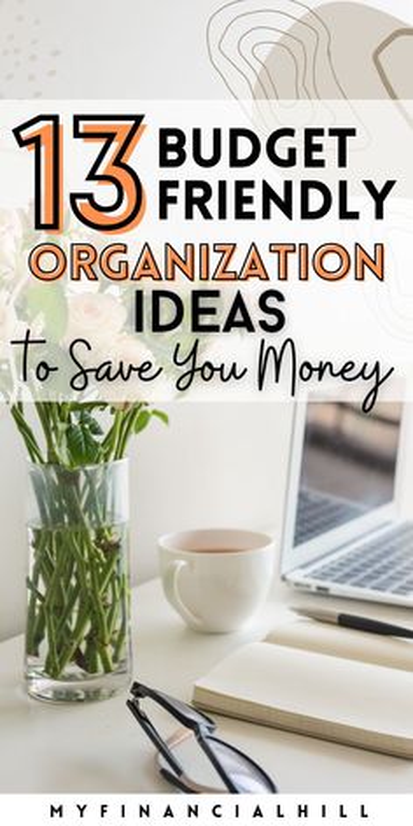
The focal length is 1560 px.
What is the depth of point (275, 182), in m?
1.78
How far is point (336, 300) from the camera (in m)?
1.97
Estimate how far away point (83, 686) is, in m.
1.25
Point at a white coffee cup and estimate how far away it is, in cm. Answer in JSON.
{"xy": [216, 576], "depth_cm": 138.4}
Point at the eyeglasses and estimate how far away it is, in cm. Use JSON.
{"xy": [205, 744], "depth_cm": 111.0}
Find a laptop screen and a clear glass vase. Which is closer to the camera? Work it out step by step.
Laptop screen: at (345, 464), depth ≈ 173.3 cm
Clear glass vase: at (77, 583), depth ≈ 124.4 cm
Compare the depths: 124.4 < 173.3
Closer to the camera: clear glass vase
